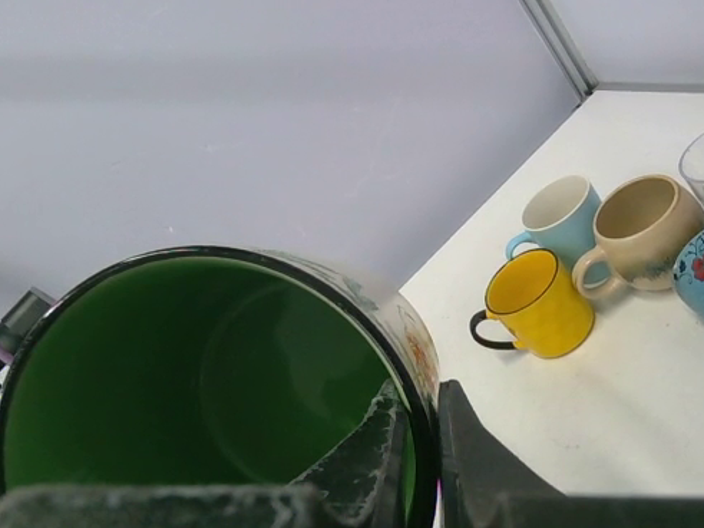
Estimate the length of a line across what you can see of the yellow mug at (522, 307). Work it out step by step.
True size ≈ 11.1 cm
Endpoints: (497, 271), (555, 356)
Size in pixels = √((555 − 497)² + (356 − 271)²) = 103 px
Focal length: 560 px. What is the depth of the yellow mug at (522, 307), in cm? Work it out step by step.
Distance = focal length × true size / size in pixels = 560 × 11.1 / 103 = 60.3 cm
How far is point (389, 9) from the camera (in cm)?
83.5
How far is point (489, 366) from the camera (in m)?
0.657
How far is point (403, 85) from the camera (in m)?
0.885
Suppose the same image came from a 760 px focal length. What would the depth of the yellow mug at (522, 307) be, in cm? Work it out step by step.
Distance = focal length × true size / size in pixels = 760 × 11.1 / 103 = 81.9 cm
